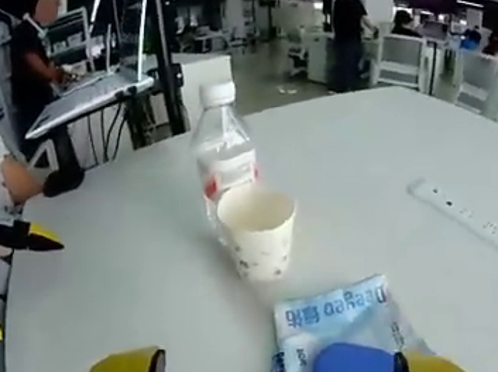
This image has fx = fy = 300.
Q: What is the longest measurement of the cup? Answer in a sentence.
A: Tip to tip, the cup measures about 9.3 centimeters.
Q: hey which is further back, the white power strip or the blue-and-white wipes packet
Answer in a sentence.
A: Checking the white power strip against the blue-and-white wipes packet, the farther from the camera turns out to be the white power strip.
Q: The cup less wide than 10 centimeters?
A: yep
